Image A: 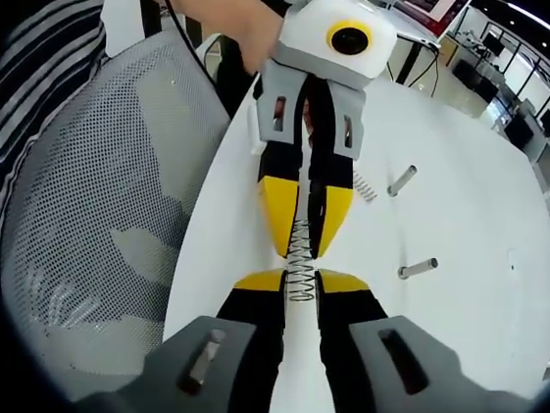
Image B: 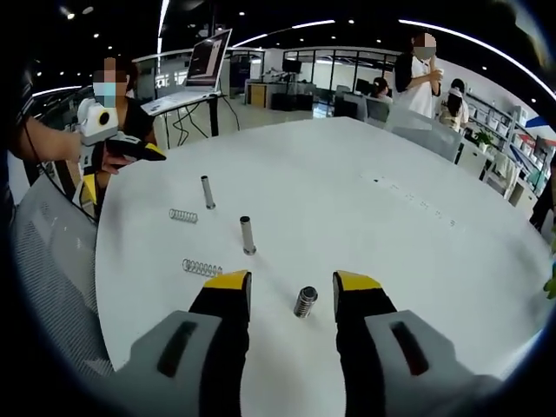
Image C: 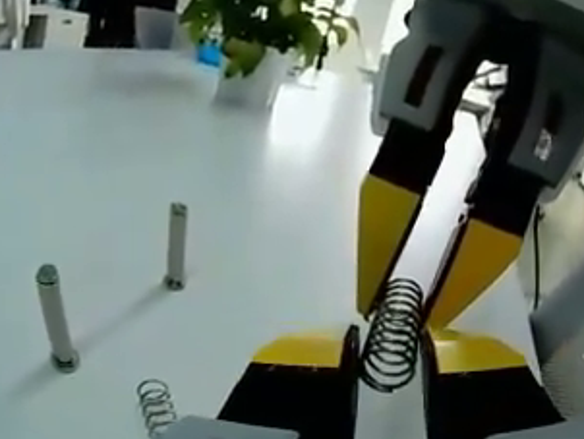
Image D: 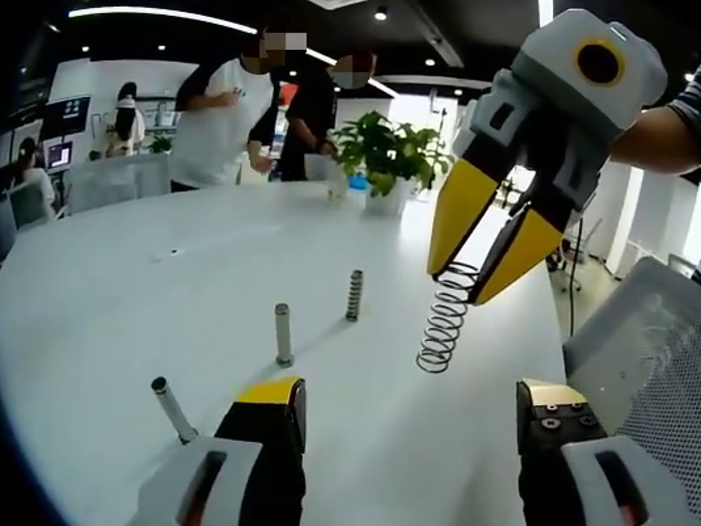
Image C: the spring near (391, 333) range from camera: 12.2 centimeters
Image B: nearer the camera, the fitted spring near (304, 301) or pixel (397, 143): the fitted spring near (304, 301)
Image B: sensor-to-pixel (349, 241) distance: 26.8 centimeters
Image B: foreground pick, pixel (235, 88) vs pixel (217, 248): pixel (217, 248)
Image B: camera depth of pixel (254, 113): 385.8 centimeters
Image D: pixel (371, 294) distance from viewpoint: 37.1 centimeters
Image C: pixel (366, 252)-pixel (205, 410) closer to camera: pixel (366, 252)
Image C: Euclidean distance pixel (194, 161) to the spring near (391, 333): 40.2 centimeters
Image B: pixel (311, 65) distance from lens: 459.4 centimeters
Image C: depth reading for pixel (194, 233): 33.6 centimeters
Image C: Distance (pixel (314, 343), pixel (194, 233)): 25.0 centimeters
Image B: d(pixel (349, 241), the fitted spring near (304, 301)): 14.7 centimeters
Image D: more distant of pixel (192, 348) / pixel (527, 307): pixel (527, 307)
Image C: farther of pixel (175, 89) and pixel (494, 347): pixel (175, 89)
